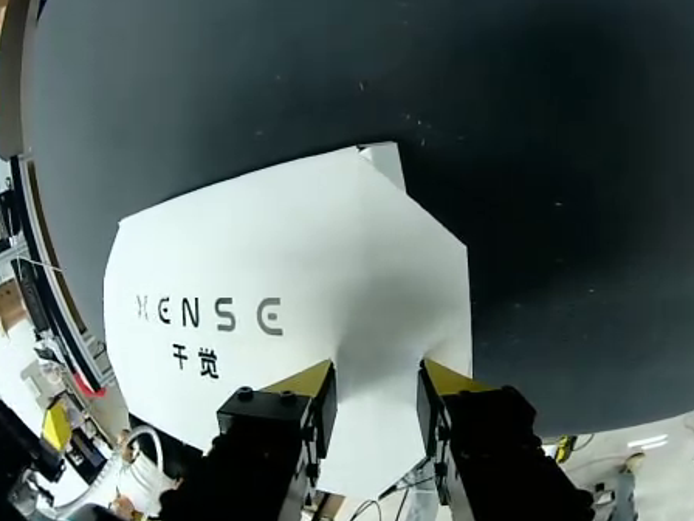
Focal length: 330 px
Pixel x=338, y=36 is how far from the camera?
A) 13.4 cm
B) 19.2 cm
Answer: A
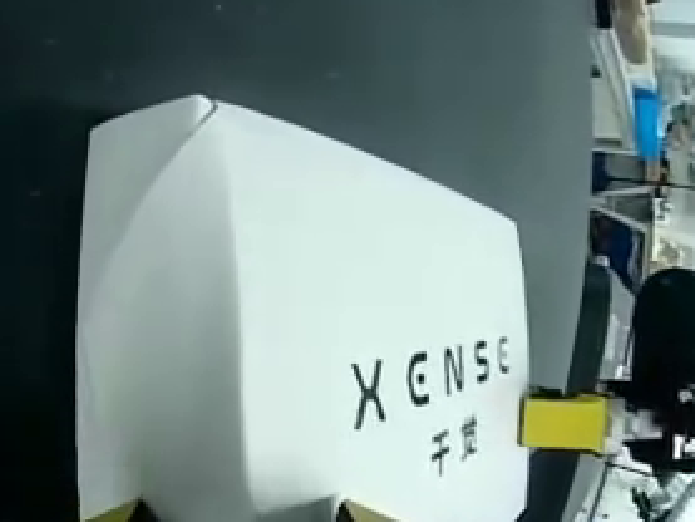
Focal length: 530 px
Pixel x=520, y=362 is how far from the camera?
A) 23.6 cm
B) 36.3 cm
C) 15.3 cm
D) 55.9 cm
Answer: A
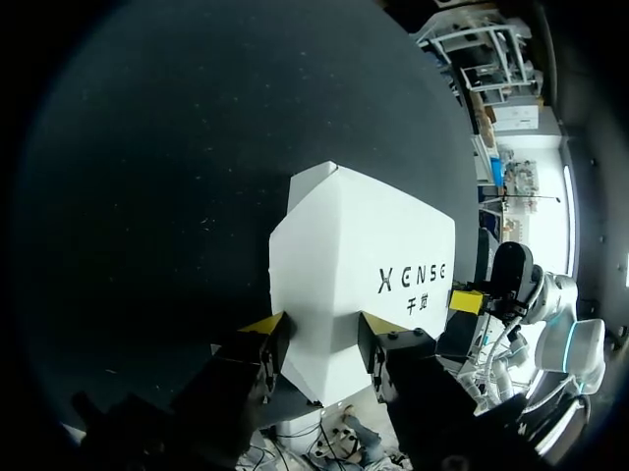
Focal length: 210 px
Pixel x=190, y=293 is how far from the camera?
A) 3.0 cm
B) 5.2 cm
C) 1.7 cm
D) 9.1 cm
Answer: D
